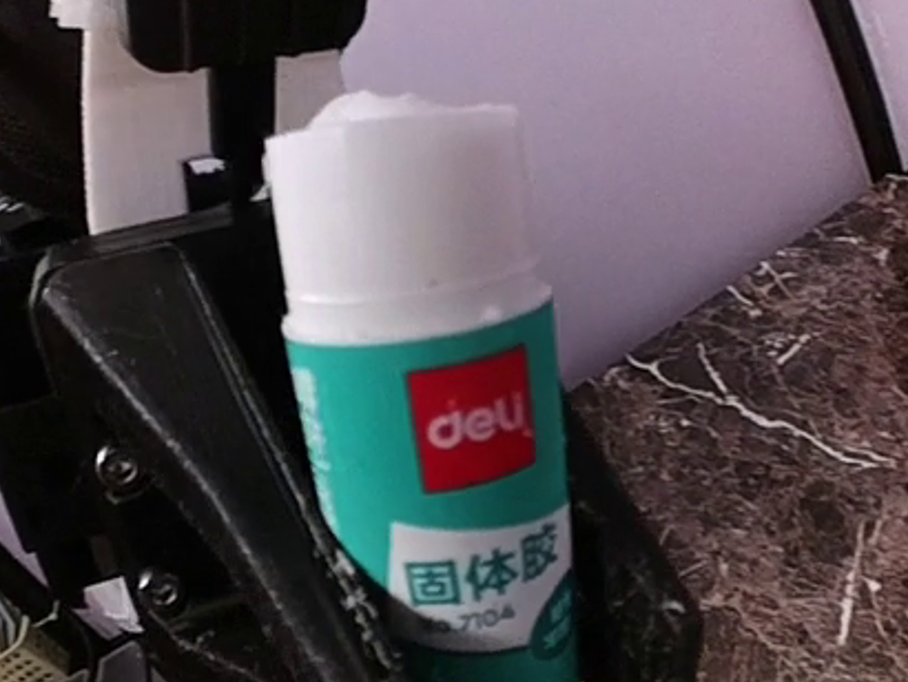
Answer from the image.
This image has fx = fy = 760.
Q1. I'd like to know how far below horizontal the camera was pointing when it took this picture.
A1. 25°

